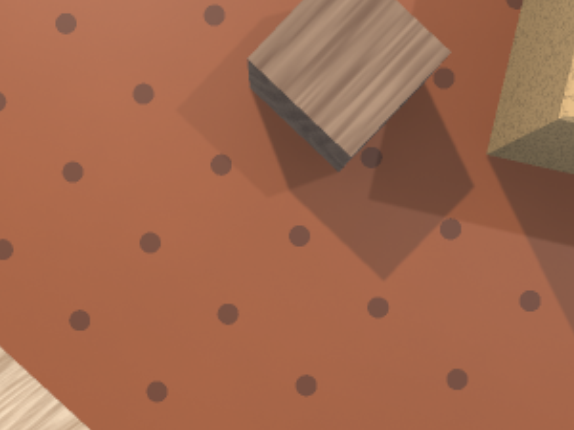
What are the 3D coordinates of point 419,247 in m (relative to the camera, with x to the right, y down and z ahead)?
(0.033, 0.008, 0.214)

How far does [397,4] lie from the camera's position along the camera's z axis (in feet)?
0.610

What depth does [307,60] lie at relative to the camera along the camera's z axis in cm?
18.5

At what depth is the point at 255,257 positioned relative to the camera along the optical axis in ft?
0.697

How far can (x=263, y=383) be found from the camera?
211mm

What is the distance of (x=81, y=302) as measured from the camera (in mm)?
211

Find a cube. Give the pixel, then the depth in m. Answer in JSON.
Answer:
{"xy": [343, 62], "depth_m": 0.185}

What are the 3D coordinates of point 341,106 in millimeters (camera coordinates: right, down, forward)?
(11, -23, 185)

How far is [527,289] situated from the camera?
21.4 centimetres

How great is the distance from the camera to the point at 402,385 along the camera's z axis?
0.212m

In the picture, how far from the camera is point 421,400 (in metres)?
0.212
